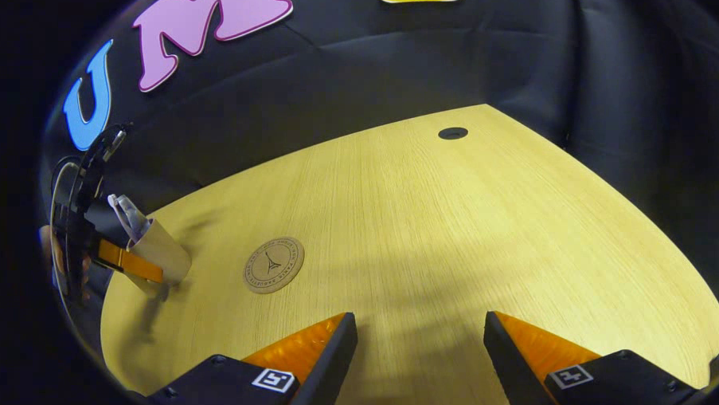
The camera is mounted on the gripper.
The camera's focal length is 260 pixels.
- depth of point [476, 294]
No need to be exact.
- about 19 cm
- hey which is further back, point [493, 351] or the coaster near [273, 265]
- the coaster near [273, 265]
- Range to point [458, 153]? No need to be exact.
- about 37 cm
- Could you estimate how far point [494, 324] is from the camera? No need to be exact.
- about 11 cm
- The coaster near [273, 265] is how far from point [265, 103]? No need to be exact.
- about 36 cm
- What distance separates point [583, 108] from the camera? No need to be exact.
- about 36 cm
- How far away from the viewer does point [265, 103] sit? No need to be exact.
- about 47 cm
- What is the distance between the camera and point [341, 209]? No need to be exact.
- about 35 cm
